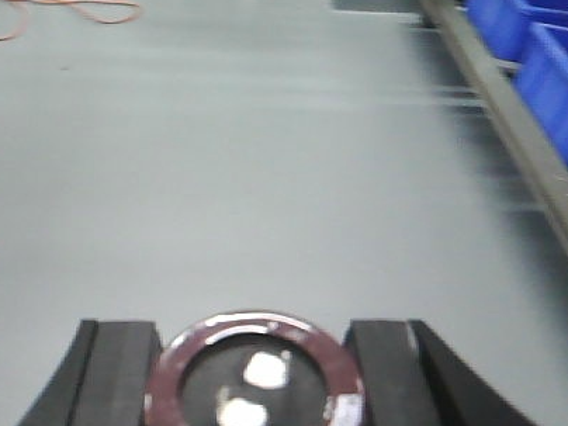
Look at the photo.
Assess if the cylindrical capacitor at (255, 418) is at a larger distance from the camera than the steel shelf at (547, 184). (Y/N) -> N
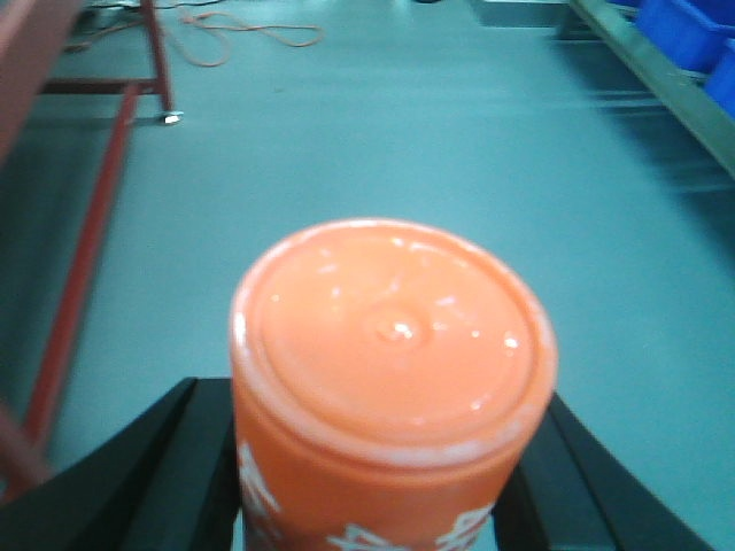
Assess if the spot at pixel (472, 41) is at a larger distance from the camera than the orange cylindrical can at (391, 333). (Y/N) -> Y
